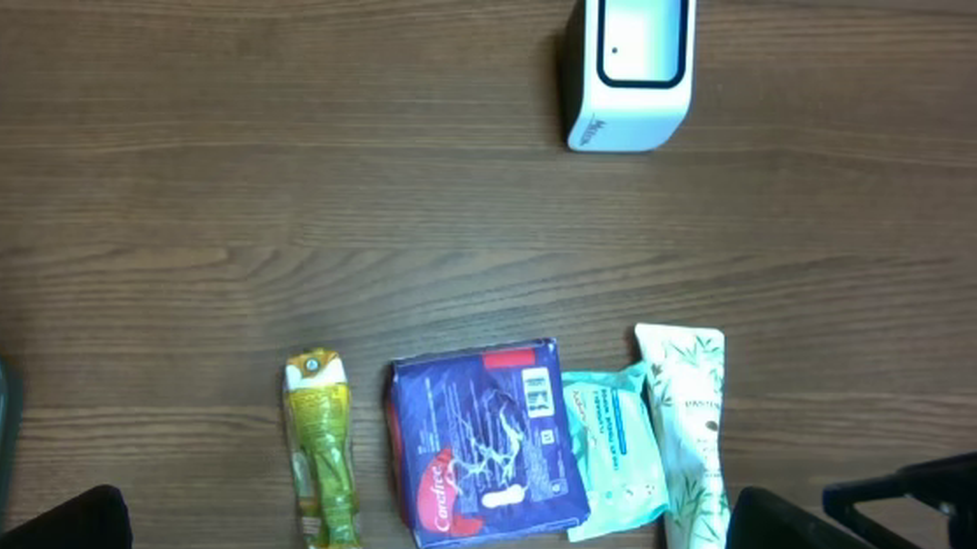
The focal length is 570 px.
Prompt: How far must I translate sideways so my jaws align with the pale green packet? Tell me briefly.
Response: Close to 5.6 inches right.

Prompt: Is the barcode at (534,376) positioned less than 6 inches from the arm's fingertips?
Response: no

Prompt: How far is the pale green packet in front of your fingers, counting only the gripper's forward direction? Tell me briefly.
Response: Close to 10.8 inches.

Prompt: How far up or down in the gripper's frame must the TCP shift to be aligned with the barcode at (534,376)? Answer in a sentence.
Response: It's 5.5 inches down.

